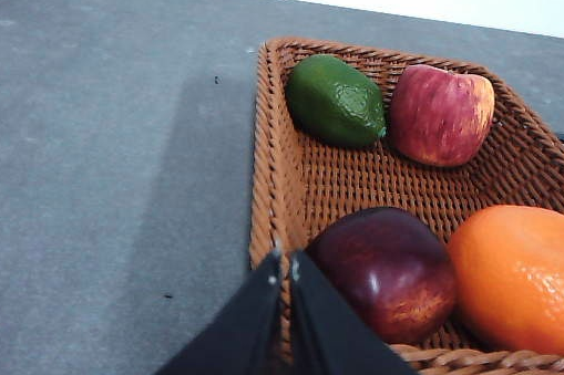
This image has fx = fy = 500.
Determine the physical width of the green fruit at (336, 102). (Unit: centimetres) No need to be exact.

Roughly 6 centimetres.

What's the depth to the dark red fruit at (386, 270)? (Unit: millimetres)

Somewhere near 200 millimetres.

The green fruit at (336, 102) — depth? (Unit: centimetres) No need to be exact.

Roughly 35 centimetres from the viewpoint.

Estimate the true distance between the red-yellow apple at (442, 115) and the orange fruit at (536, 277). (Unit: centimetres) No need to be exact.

Just about 14 centimetres.

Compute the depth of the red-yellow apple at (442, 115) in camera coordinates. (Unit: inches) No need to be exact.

About 13 inches.

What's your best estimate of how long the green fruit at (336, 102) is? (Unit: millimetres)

82 millimetres or so.

